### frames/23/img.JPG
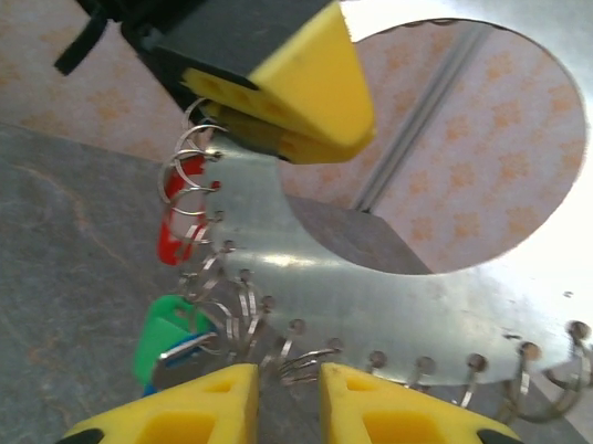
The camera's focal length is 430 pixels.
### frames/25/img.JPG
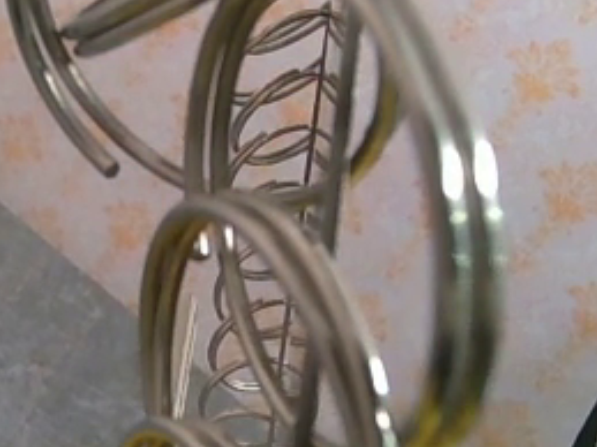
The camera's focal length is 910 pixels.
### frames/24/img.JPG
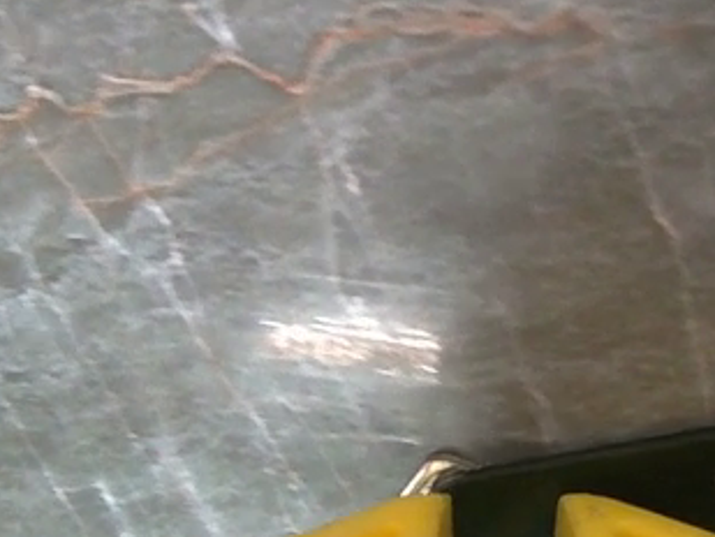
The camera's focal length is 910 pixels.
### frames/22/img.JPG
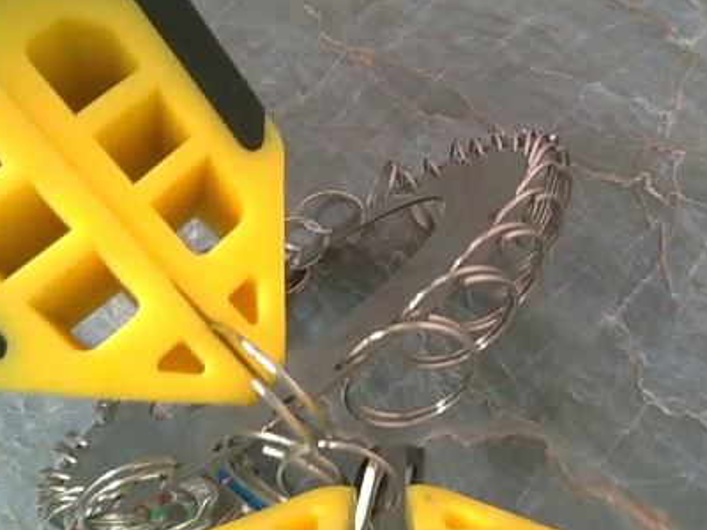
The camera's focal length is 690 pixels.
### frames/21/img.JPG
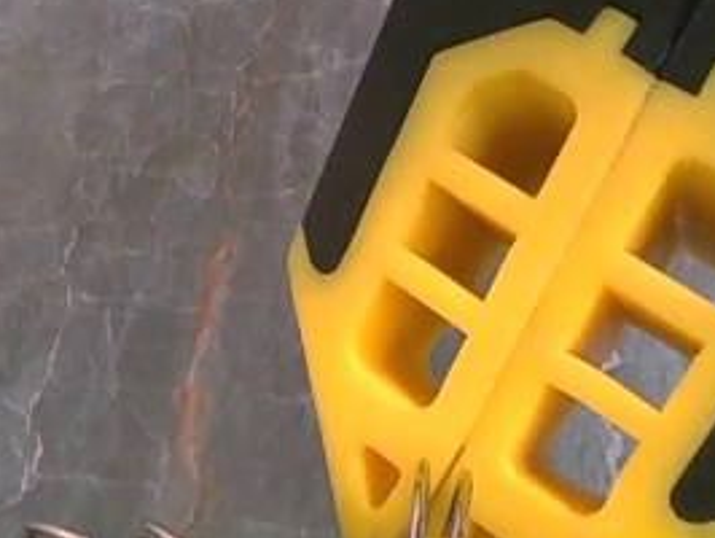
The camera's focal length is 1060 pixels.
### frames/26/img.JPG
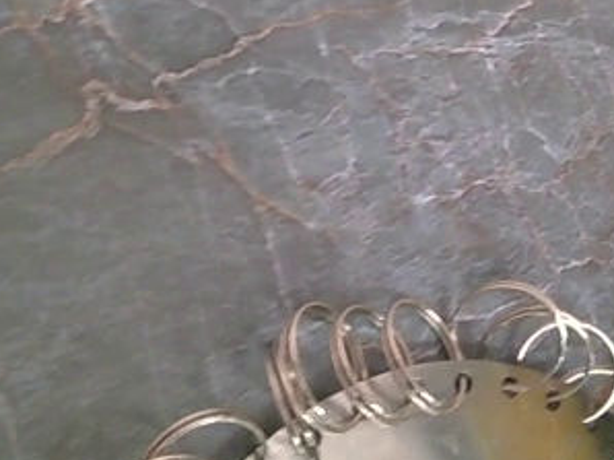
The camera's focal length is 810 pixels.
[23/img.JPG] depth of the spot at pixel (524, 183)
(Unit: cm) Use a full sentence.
The spot at pixel (524, 183) has a depth from the camera of 68.7 cm.
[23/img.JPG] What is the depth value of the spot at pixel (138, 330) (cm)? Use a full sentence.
The distance from the camera to the spot at pixel (138, 330) is 35.7 cm.
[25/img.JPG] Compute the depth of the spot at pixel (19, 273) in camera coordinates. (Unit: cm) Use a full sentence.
Measured from the camera, the spot at pixel (19, 273) is 70.5 cm away.
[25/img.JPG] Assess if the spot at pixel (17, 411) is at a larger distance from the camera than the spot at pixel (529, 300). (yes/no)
No.
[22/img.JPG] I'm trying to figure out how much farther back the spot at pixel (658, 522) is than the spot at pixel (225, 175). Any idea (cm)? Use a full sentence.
The spot at pixel (658, 522) is farther from the camera than the spot at pixel (225, 175) by 7.5 cm.
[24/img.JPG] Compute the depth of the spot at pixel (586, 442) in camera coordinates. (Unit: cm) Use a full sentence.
The distance from the camera to the spot at pixel (586, 442) is 9.1 cm.
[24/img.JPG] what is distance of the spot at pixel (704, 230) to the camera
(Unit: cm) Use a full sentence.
The distance between the lens and the spot at pixel (704, 230) is 7.8 cm.
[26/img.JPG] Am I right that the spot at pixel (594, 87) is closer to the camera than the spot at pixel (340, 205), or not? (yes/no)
No.
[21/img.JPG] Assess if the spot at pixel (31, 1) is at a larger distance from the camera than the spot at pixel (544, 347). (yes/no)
Yes.
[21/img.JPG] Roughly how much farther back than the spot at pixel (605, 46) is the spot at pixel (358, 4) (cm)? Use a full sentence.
The spot at pixel (358, 4) is farther from the camera than the spot at pixel (605, 46) by 18.0 cm.
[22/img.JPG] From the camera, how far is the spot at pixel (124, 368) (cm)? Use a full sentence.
The camera is separated from the spot at pixel (124, 368) by 9.2 cm.
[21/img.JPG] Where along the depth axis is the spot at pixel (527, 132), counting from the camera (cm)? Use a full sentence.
Relative to the camera, the spot at pixel (527, 132) sits at a depth of 10.2 cm.
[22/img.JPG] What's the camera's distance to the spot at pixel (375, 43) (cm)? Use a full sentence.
The camera depth at the spot at pixel (375, 43) is 29.0 cm.
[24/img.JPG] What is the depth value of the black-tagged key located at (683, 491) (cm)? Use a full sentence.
Measured from the camera, the black-tagged key located at (683, 491) is 8.7 cm away.
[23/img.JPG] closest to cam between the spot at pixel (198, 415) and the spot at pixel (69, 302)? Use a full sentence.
Looking at the spot at pixel (198, 415) and the spot at pixel (69, 302), what sits nearer the lens is the spot at pixel (198, 415).
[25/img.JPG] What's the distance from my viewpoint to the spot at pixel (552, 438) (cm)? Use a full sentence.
The camera sees the spot at pixel (552, 438) at a depth of 76.0 cm.
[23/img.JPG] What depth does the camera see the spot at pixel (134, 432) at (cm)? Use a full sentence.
The distance between the lens and the spot at pixel (134, 432) is 6.3 cm.
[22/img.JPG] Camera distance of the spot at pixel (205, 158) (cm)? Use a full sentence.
Relative to the camera, the spot at pixel (205, 158) sits at a depth of 9.6 cm.
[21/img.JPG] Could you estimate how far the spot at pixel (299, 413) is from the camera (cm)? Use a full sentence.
The spot at pixel (299, 413) lies at roughly 21.5 cm from the camera.
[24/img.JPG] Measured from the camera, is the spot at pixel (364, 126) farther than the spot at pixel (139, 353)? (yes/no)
No.
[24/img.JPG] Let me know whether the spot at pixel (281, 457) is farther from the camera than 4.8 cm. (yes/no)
Yes.
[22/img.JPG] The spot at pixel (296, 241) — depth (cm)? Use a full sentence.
The range from the camera to the spot at pixel (296, 241) is 24.5 cm.
